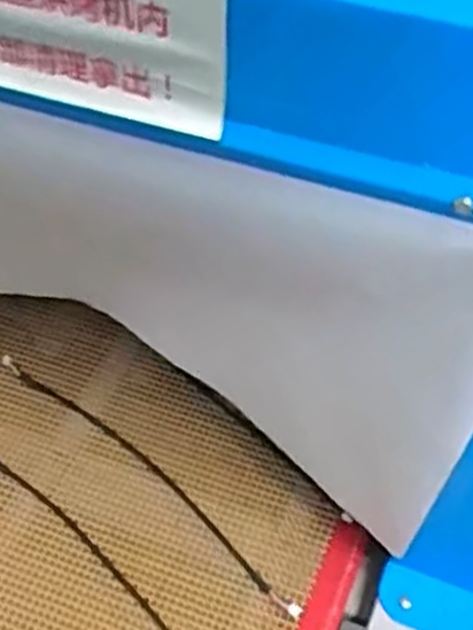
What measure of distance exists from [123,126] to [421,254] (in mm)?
140

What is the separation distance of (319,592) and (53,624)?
165 millimetres

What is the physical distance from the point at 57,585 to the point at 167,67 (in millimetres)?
335

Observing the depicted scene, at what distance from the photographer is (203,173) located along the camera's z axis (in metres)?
0.404

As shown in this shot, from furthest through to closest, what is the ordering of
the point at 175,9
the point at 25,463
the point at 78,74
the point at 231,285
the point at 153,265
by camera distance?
the point at 25,463 → the point at 153,265 → the point at 231,285 → the point at 78,74 → the point at 175,9

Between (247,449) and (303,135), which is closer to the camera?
(303,135)

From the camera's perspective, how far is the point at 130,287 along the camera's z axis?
0.611 metres

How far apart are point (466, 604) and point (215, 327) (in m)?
0.219

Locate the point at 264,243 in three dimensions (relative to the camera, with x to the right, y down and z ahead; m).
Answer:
(0.013, -0.033, 0.432)

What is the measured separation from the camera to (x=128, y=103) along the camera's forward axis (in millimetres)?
392

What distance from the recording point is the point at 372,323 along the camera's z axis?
1.398ft

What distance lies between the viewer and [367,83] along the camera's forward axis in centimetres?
32.6

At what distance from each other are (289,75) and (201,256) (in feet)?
0.545

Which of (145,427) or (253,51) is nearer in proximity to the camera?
(253,51)

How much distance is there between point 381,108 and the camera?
0.332 metres

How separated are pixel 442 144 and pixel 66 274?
35.9 cm

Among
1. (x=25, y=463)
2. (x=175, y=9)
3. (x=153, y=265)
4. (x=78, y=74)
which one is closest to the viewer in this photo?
(x=175, y=9)

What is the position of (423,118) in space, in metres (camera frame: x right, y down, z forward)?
(0.065, -0.068, 0.326)

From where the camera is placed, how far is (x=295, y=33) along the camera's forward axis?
320mm

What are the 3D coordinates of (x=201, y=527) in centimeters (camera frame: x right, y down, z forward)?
(-2.3, 13.7, 57.0)

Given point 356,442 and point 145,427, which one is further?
point 145,427

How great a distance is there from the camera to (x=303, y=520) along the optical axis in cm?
56.6

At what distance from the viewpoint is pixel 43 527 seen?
1.869 ft
